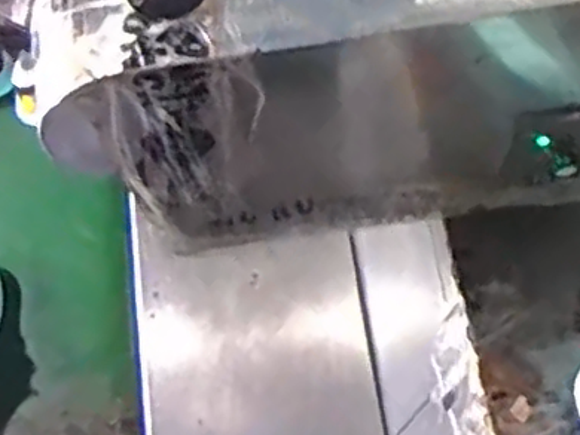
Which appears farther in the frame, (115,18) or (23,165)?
(23,165)

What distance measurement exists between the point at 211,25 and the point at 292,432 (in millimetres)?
632

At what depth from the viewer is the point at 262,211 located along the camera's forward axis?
46.0cm

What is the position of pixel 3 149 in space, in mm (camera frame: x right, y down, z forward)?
(-343, -82, 1013)

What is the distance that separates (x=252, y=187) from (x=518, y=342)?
0.18m

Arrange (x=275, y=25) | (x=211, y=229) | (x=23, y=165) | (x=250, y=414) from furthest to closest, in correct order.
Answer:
(x=23, y=165) > (x=250, y=414) > (x=211, y=229) > (x=275, y=25)

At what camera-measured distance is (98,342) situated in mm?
922

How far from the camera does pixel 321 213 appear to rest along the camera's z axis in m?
0.47

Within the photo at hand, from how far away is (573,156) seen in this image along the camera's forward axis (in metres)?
0.43

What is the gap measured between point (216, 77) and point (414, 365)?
0.61 meters

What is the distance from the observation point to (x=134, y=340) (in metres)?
0.92

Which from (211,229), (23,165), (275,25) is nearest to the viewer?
(275,25)

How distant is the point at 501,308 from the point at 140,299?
1.671ft

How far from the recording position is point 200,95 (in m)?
0.34

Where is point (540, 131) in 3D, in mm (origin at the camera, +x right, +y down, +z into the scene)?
(121, -42, 418)

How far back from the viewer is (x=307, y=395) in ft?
2.93

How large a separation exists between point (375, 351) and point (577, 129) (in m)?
0.52

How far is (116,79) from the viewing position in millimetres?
321

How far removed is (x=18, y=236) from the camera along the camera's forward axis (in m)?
0.97

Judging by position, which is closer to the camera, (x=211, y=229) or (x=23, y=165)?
(x=211, y=229)

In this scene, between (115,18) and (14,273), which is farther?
(14,273)

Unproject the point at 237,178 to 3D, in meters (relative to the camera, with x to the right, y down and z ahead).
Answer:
(-0.026, -0.019, 0.423)

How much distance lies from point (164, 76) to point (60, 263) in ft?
2.21
